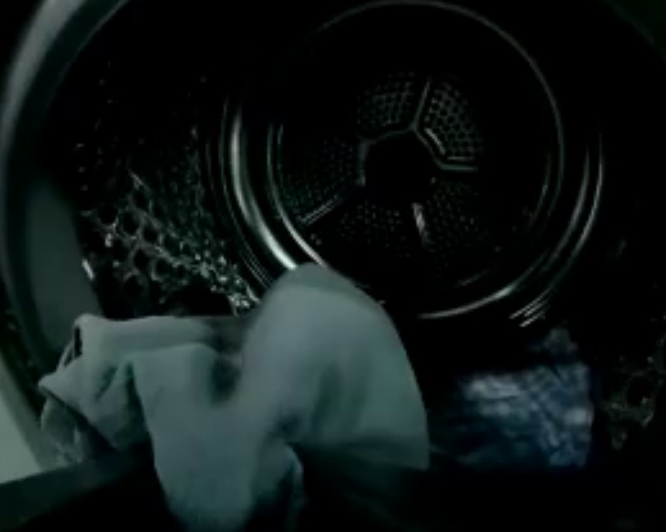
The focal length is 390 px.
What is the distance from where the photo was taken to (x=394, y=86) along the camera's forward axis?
1.769ft

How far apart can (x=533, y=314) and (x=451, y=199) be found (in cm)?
20.0

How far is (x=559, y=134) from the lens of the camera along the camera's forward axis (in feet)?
1.587

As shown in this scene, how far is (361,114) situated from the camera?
1.855 ft

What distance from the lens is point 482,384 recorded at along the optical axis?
0.435 meters

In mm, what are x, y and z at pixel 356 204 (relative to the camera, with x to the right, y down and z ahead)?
(38, -98, 618)

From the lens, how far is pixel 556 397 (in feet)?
1.259

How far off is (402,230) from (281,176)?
0.214 meters

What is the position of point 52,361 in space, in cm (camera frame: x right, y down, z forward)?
(-19.8, 7.1, 22.7)

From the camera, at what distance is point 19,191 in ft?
0.541

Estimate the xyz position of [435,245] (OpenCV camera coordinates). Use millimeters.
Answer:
(159, -31, 605)

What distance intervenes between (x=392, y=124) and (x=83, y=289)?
0.473 m

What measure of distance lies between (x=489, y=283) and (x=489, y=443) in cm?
29.3

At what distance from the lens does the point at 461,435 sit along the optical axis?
35.4 cm

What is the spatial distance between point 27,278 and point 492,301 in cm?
57.7

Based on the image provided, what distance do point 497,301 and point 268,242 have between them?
0.365 meters

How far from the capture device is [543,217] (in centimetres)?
52.9

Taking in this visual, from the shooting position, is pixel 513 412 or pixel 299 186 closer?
pixel 513 412

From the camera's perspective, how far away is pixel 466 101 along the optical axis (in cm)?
52.1
